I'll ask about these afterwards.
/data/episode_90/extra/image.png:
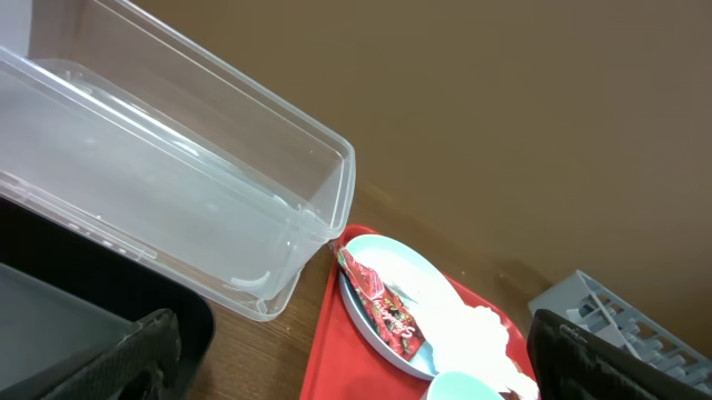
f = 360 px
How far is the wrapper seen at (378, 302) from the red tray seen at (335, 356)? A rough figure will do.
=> 7 cm.
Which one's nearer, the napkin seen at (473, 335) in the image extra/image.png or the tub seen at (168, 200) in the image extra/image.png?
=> The tub.
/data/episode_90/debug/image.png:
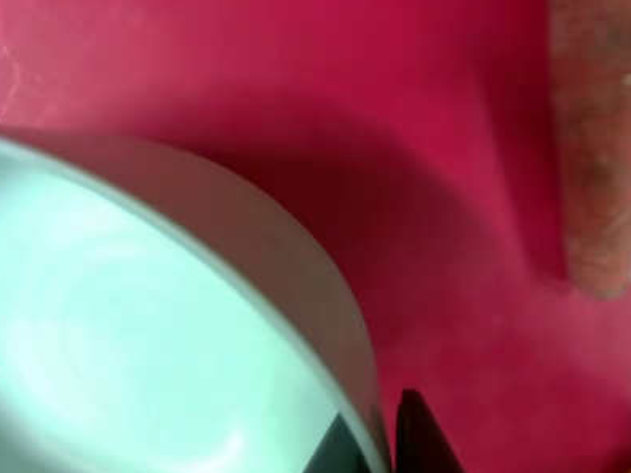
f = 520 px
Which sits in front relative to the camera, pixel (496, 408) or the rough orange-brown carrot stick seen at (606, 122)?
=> The rough orange-brown carrot stick seen at (606, 122).
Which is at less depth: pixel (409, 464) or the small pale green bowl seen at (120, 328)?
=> Pixel (409, 464).
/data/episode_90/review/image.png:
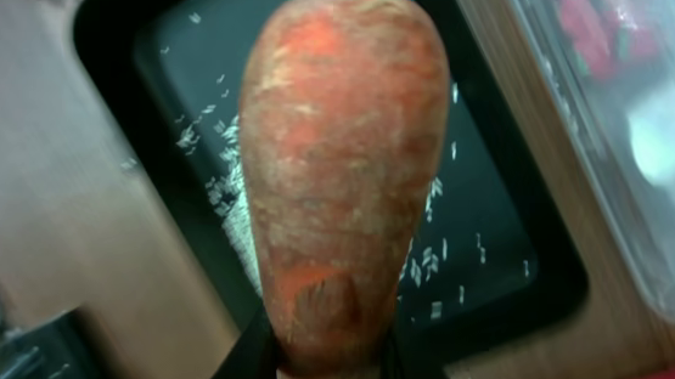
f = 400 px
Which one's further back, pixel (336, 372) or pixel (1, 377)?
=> Pixel (1, 377).
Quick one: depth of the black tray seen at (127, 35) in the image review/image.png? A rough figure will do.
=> 24 cm.
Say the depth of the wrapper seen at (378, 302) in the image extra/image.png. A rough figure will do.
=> 36 cm.
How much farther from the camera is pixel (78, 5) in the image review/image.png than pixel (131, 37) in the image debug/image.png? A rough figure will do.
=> 12 cm.
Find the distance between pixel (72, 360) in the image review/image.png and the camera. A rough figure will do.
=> 28 cm.
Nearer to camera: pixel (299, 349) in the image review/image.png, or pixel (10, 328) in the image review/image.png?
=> Pixel (299, 349) in the image review/image.png.
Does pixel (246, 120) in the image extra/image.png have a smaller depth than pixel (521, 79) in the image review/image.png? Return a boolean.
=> False
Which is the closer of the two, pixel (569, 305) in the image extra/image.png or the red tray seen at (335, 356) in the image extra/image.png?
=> The red tray seen at (335, 356) in the image extra/image.png.
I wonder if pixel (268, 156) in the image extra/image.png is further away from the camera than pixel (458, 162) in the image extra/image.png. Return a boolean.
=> False
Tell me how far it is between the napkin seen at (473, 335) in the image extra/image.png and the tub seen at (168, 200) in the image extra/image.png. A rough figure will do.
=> 31 cm.
